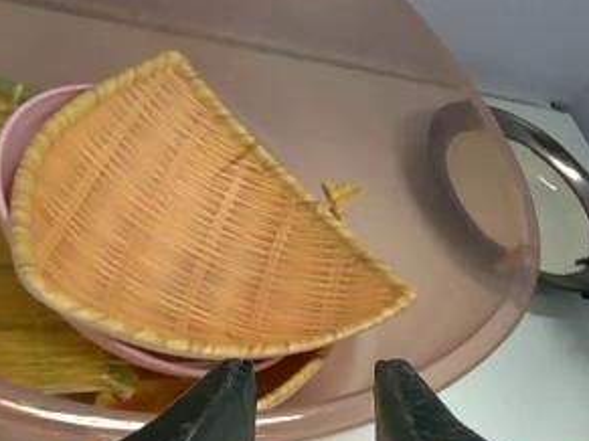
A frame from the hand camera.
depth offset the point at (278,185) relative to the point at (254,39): -14.5 cm
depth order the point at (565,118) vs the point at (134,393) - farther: the point at (565,118)
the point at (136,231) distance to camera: 43.8 cm
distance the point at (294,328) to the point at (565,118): 63.9 cm
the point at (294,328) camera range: 42.9 cm
